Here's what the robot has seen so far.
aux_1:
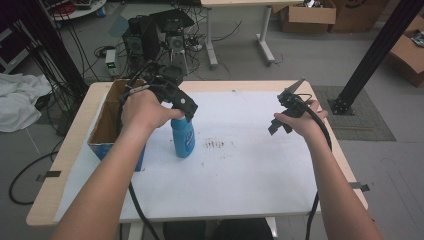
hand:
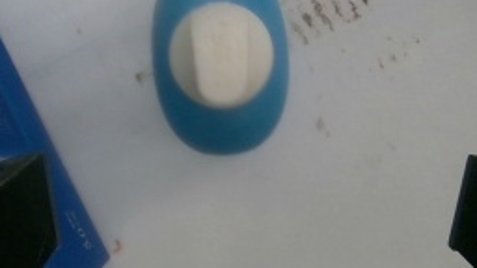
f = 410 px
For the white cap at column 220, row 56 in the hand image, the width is 31 millimetres.
